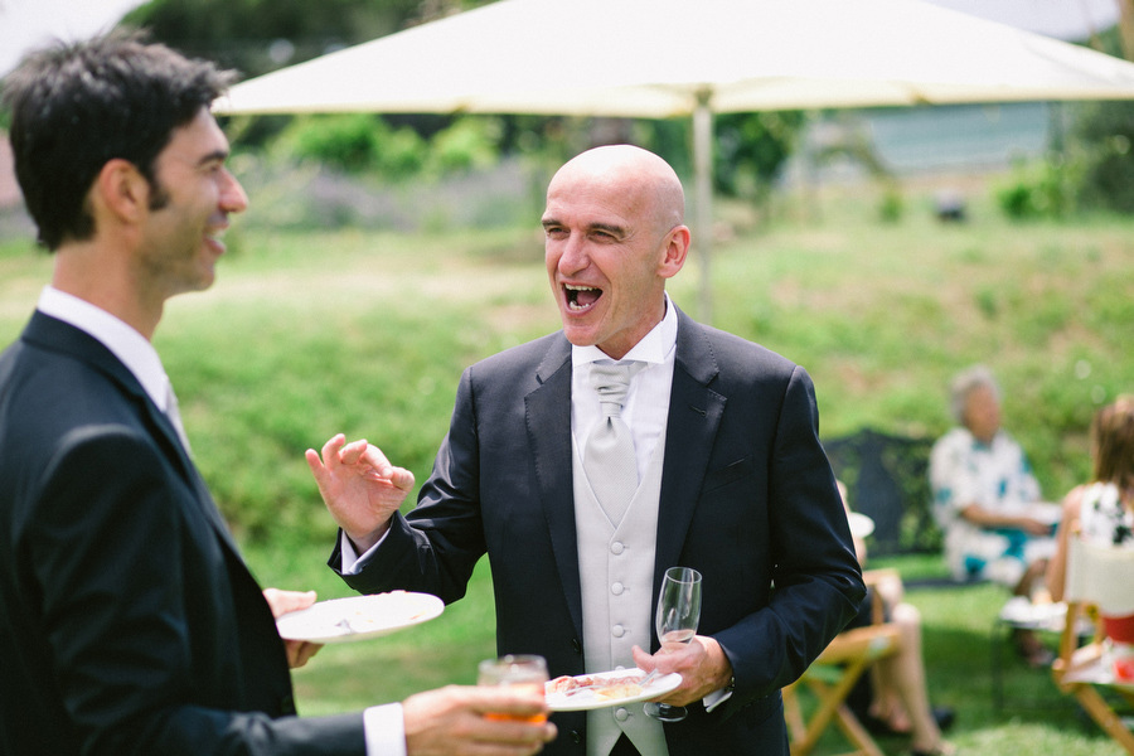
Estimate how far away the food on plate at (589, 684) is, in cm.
224.8
